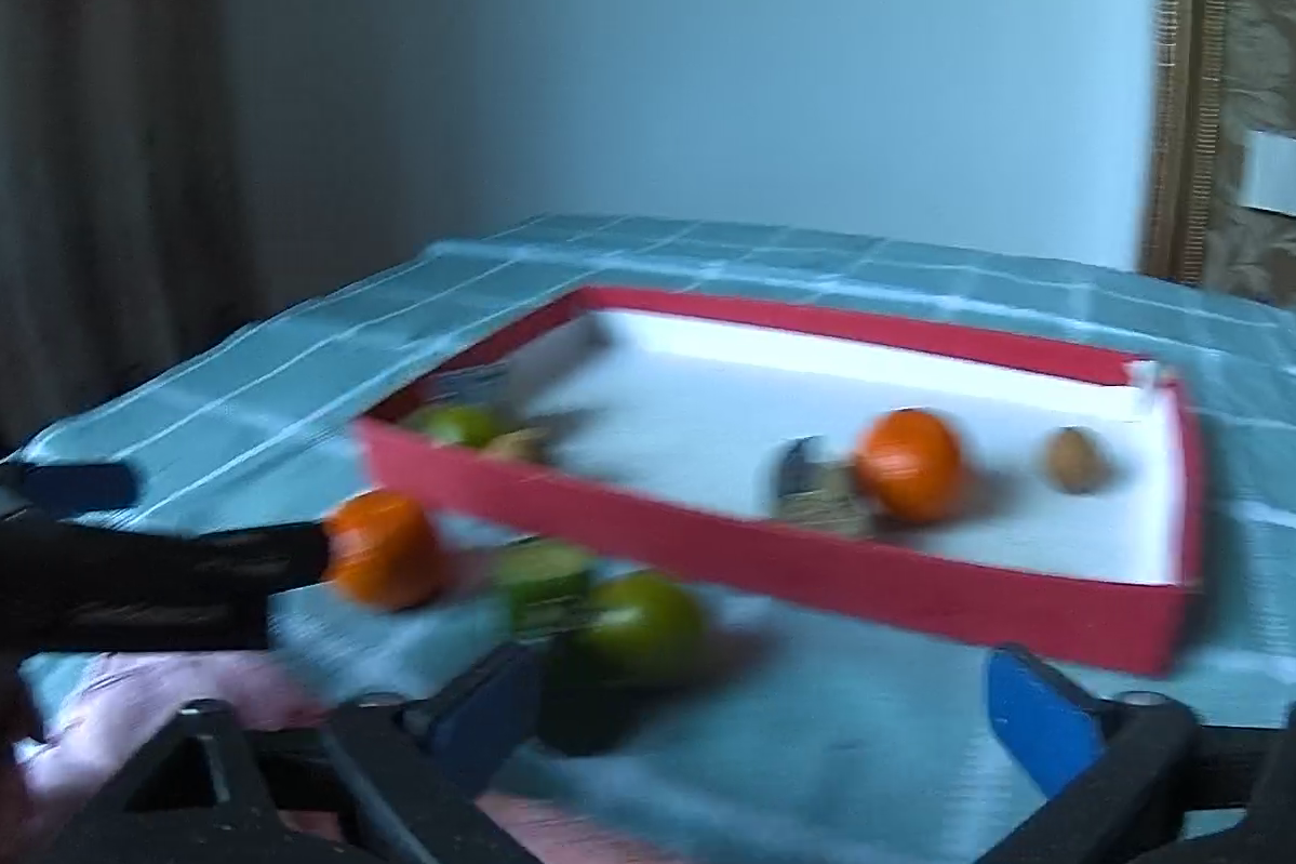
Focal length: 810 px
Prompt: Moving from the brown nut located at column 1079, row 468 to the lime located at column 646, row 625, does the horizontal pixel coordinate increase?
a. yes b. no
Response: b.

Prompt: Would it be wrong to deny that the small orange located at column 910, row 464 is to the left of the lime, from the camera's perspective?
a. yes b. no
Response: b.

Prompt: Seen through the front of a slide of this image, which side holds the small orange located at column 910, row 464, right or left?
a. right b. left
Response: a.

